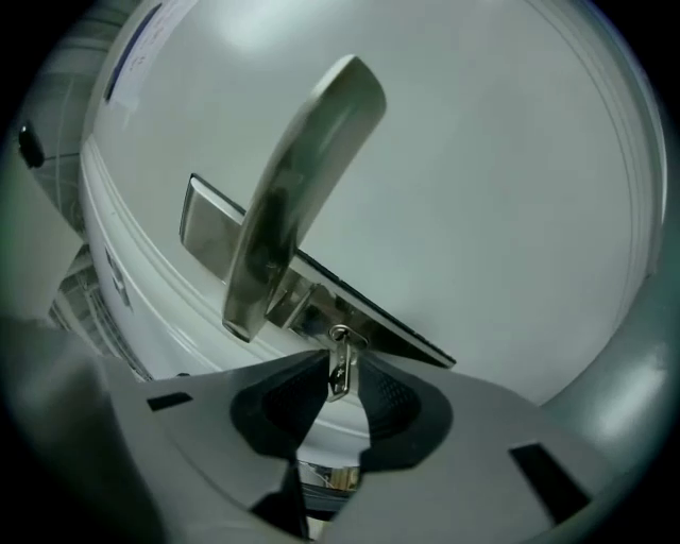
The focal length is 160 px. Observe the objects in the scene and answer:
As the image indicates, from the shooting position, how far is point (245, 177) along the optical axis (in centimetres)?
9.8

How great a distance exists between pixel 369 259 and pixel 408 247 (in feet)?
0.09

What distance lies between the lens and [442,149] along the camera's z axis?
7.5cm

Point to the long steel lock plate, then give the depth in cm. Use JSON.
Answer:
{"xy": [209, 226], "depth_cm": 10.6}

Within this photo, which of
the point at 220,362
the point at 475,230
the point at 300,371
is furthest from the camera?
the point at 220,362

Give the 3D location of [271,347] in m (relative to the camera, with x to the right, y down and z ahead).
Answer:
(-0.084, 0.090, 0.171)

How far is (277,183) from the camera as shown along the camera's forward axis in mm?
37

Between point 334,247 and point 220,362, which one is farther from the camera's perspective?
point 220,362

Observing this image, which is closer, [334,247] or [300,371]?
[300,371]

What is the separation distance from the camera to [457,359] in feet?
0.47

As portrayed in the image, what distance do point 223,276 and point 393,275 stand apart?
144 millimetres

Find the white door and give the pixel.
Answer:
(489, 159)

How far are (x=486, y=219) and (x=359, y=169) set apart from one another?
9.4 centimetres

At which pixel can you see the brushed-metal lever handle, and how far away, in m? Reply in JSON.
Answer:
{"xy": [298, 202], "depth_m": 0.043}

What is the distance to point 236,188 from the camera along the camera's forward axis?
0.332 ft

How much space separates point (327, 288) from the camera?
4.36 inches

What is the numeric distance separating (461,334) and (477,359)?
0.06 meters

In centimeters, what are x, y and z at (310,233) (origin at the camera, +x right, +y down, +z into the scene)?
(-2.2, -2.7, 10.8)

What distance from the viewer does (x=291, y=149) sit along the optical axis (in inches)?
1.27

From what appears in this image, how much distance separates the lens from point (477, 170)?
7.5 cm
